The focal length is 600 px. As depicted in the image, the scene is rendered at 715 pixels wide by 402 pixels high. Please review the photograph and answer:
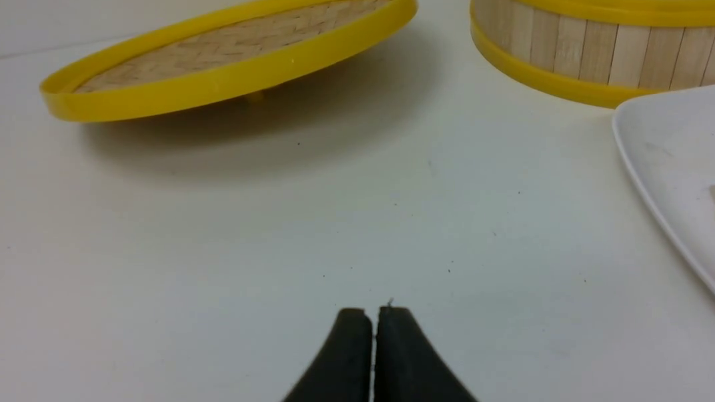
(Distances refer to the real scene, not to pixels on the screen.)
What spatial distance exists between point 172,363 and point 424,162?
0.18 metres

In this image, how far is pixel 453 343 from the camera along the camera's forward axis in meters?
0.27

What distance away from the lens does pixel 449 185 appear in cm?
35.2

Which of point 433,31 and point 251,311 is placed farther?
point 433,31

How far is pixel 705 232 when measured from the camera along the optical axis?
29.8 centimetres

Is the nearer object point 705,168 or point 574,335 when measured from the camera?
point 574,335

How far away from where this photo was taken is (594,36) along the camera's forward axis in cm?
36.7

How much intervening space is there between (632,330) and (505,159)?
0.435 feet

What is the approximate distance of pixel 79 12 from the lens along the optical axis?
1.775 ft

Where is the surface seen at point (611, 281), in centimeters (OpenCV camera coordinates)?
(12.1, 3.8, 28.7)

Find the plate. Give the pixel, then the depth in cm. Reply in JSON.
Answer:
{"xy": [678, 148], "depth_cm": 34.4}

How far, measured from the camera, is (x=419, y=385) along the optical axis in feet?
0.28

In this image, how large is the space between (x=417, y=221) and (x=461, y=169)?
0.05 metres

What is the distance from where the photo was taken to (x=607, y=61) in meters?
0.37

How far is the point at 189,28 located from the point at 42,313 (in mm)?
296

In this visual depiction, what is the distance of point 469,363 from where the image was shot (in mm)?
261

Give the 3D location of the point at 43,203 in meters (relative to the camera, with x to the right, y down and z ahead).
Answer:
(-0.197, 0.002, 0.380)

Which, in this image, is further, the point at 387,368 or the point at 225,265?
the point at 225,265
